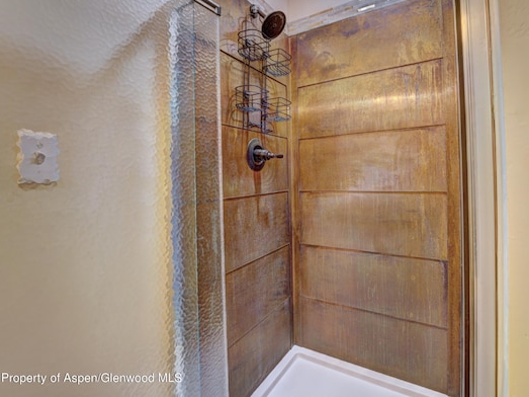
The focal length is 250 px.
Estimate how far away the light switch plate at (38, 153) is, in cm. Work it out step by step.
Opposite edges: (38, 131), (38, 184)
Actual size ≈ 13.1 cm
Size in pixels = 184 - 131 = 53 px
Distance = focal length × actual size / size in pixels = 250 × 13.1 / 53 = 61.8 cm
